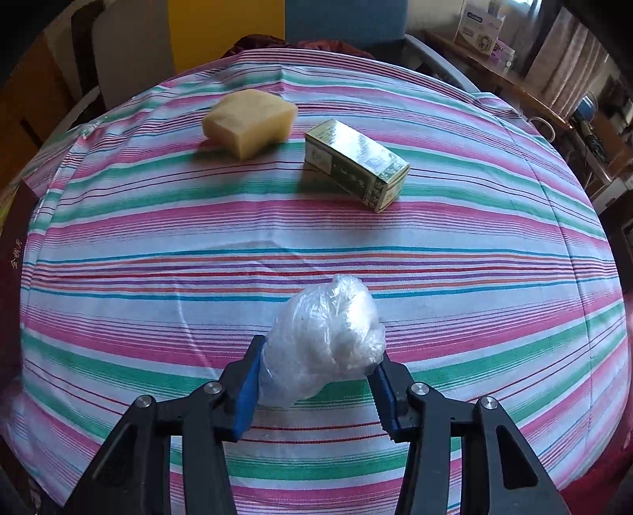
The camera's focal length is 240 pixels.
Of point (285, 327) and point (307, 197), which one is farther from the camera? point (307, 197)
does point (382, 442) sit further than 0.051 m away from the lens Yes
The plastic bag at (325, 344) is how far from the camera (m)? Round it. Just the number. 0.09
